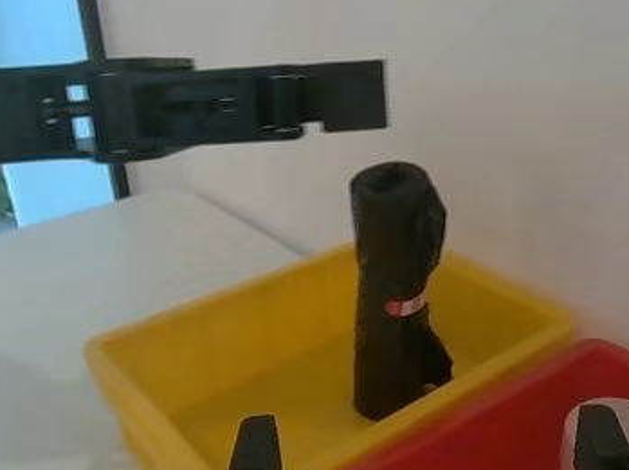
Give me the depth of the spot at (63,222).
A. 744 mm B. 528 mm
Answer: A
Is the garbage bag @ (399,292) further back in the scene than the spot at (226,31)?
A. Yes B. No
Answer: B
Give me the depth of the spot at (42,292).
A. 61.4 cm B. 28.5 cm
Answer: A
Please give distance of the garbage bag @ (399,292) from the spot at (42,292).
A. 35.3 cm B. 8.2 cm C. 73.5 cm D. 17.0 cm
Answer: A
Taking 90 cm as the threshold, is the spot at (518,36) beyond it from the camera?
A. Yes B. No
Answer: B
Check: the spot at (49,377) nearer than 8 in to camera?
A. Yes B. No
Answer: B
